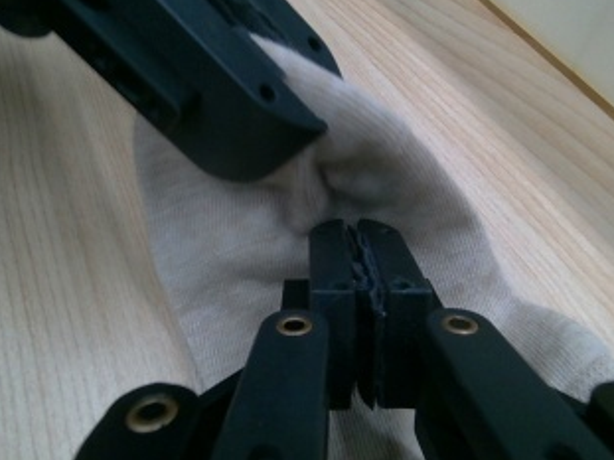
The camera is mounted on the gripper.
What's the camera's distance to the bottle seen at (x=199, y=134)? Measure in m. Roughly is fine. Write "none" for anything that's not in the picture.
none
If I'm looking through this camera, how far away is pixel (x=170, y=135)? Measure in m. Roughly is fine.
approx. 0.07 meters
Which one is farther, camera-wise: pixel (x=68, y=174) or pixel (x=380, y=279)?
pixel (x=68, y=174)
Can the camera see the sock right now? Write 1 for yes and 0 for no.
1
